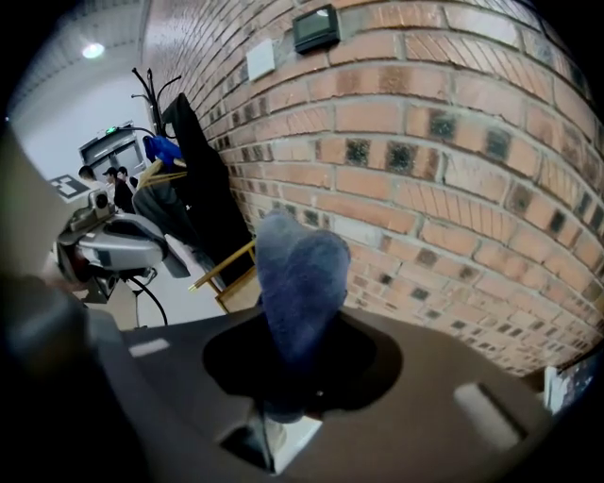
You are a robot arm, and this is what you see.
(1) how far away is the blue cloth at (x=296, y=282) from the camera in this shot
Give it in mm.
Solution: It's 78 mm away.
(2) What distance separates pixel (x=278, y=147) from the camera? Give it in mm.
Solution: 326 mm from the camera.
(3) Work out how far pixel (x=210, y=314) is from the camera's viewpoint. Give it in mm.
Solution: The camera is 1143 mm from pixel (x=210, y=314).
